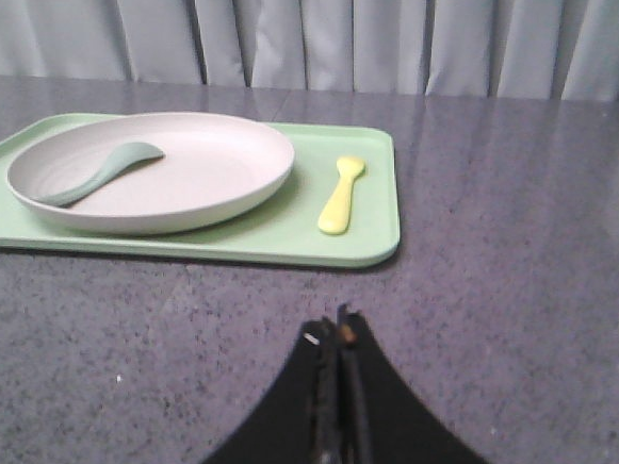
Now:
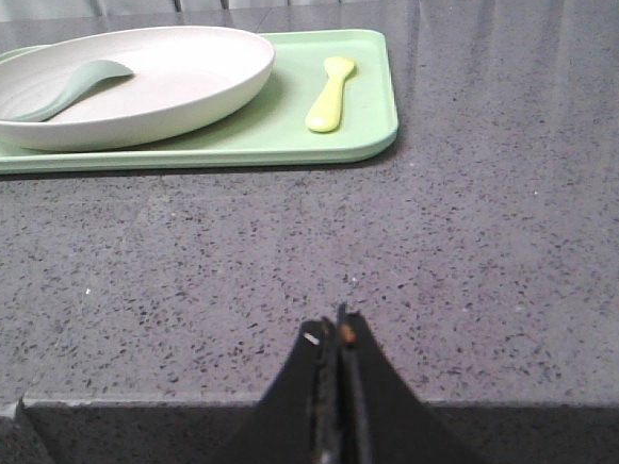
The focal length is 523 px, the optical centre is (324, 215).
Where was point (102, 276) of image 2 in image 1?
[132, 364]
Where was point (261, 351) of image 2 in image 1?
hidden
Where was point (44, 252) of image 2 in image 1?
[79, 334]
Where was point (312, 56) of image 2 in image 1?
[326, 150]
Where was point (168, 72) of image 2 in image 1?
[195, 154]
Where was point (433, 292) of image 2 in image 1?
hidden
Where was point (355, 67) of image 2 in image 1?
[364, 168]
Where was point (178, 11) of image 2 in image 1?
[204, 83]
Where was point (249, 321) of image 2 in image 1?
hidden
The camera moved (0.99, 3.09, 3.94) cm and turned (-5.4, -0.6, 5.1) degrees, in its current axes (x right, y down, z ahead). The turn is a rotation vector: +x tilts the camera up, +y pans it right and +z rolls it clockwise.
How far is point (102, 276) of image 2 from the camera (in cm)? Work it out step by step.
Same point in image 1: (132, 364)
Lens distortion: small
Without the rotation = (132, 364) rotated by (5.4, 0.6, -5.1) degrees = (154, 327)
Disparity in x = 154 − 102 = 52 px
Pixels from centre = 154 − 324 = -170 px
Depth = (focal length × move right − pixels from centre × move ahead) ÷ disparity = (523 × 0.99 − (-170) × 3.94) ÷ 52 = (517.77 − (-669.8)) ÷ 52 = 1187.57 ÷ 52 = 22.8 cm
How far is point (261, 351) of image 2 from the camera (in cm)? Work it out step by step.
Same point in image 1: hidden, so can't triangulate
Depth ≈ 19.0 cm
